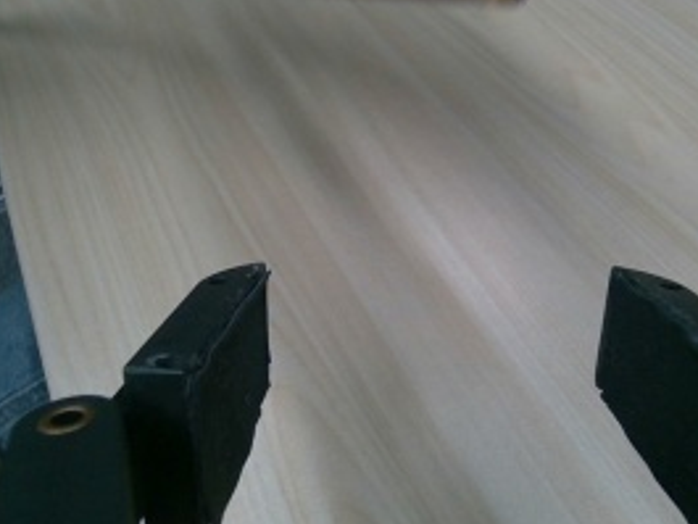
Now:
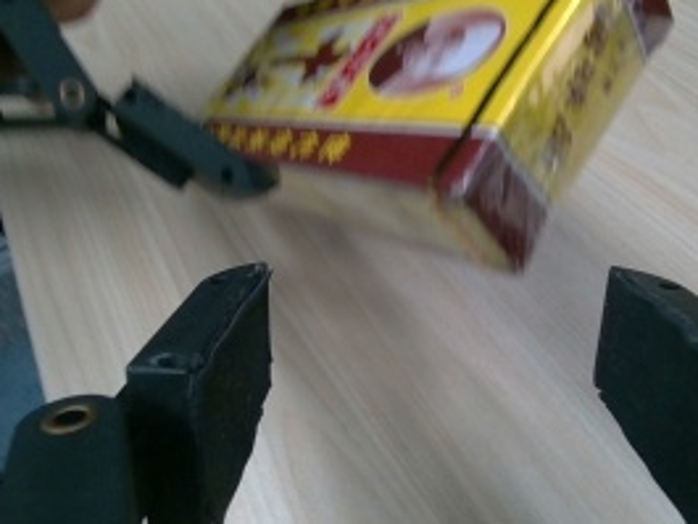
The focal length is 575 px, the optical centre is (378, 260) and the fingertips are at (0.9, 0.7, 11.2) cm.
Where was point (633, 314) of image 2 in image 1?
[637, 313]
